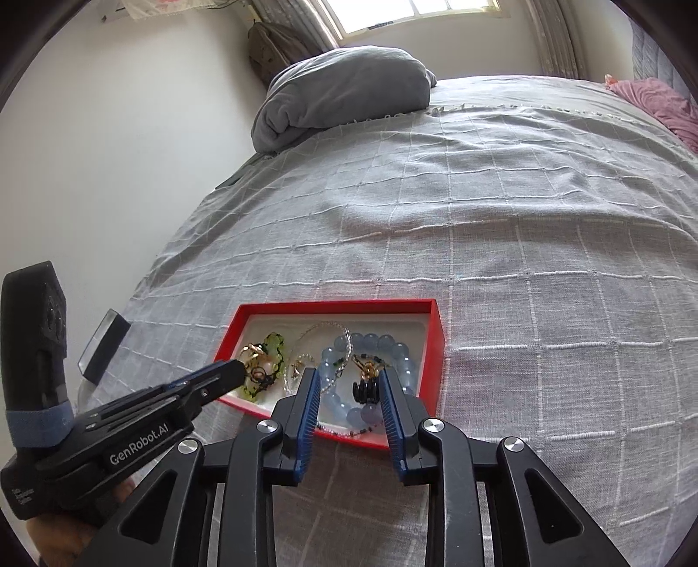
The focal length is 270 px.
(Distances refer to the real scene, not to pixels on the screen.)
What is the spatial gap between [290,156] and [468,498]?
768 mm

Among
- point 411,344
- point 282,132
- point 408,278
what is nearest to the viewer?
point 411,344

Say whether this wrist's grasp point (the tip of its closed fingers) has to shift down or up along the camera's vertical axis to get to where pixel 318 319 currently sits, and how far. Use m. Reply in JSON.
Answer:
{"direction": "up", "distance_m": 0.026}

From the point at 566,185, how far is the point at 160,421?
16.97 inches

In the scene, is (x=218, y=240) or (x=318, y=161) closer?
(x=218, y=240)

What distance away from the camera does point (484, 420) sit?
0.153 m

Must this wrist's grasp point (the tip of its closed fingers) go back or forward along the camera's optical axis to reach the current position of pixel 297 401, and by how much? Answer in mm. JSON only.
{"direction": "back", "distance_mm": 33}

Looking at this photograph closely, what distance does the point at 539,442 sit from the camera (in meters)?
0.127

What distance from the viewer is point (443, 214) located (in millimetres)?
272

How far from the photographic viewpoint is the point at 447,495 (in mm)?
51

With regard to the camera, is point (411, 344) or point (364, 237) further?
point (364, 237)

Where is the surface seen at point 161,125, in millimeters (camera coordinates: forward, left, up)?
(993, 1097, 1042)

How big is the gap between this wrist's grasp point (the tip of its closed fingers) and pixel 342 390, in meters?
0.042

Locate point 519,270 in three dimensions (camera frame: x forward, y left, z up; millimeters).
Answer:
(208, -152, 32)

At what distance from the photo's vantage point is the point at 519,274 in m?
0.206

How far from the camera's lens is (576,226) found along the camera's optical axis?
7.73 inches

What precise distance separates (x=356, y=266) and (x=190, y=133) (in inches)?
66.22

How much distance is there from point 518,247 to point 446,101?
69.0cm

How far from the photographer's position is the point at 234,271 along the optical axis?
1.319 ft

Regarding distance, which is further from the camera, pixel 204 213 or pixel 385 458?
pixel 204 213

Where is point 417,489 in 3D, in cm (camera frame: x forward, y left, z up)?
(14.4, -4.4, -12.1)

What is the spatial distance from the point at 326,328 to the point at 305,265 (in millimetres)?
156

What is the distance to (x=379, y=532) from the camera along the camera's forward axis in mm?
133

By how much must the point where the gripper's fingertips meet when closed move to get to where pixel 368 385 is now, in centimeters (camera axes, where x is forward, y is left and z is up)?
(2.1, -0.9, -0.9)

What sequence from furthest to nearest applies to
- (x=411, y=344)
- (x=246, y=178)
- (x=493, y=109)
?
(x=246, y=178) → (x=493, y=109) → (x=411, y=344)

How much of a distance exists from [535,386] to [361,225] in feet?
0.856

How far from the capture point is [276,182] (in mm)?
556
